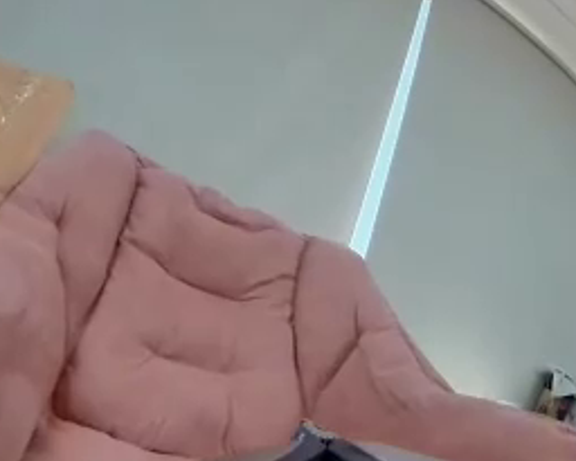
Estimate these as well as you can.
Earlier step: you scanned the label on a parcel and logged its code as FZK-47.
<question>How far back from the lens is the spot at pixel <442, 73>? Roughly is fine.</question>
<answer>Somewhere near 1286mm.</answer>
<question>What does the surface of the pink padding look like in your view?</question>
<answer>Puffy, with seams and creases</answer>
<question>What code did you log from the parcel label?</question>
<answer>The code you asked about is FZK-47.</answer>
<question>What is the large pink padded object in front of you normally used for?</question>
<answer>It is normally used for sitting on.</answer>
<question>Between the spot at <172, 358> and the spot at pixel <421, 414>, which is at greater depth?</question>
<answer>Probably the spot at <172, 358>.</answer>
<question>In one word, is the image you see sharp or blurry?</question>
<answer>Blurry</answer>
<question>Distance of the spot at pixel <457, 214> from the lens? Roughly is fine.</question>
<answer>The spot at pixel <457, 214> sits about 1174mm away.</answer>
